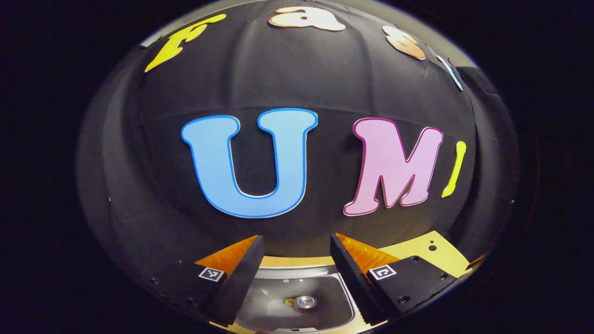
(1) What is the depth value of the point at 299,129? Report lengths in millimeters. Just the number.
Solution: 308
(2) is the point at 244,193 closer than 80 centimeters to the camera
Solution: yes
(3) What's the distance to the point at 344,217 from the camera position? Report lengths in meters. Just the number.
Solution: 0.416
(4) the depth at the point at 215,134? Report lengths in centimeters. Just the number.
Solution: 29.6
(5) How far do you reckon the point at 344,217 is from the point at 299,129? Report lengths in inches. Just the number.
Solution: 12.4
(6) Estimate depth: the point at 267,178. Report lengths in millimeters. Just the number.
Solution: 346
